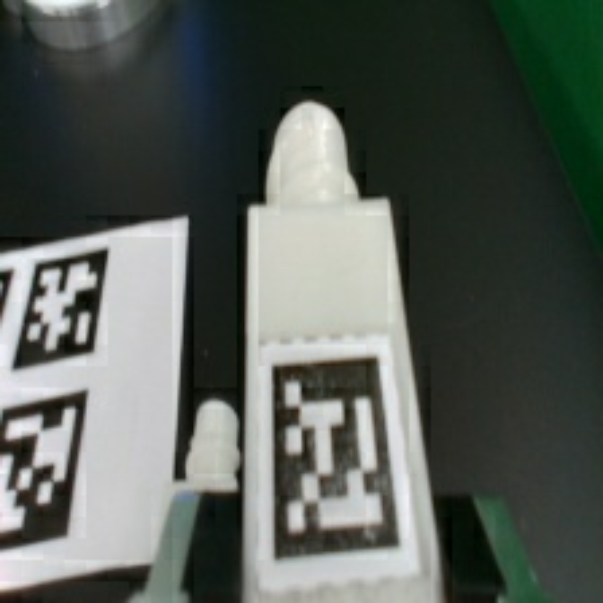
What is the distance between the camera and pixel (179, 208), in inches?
11.4

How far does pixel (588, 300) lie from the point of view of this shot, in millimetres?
241

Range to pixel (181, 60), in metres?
0.363

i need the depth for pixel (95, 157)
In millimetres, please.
318

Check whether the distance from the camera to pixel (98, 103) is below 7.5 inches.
no

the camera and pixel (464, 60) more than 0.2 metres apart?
yes

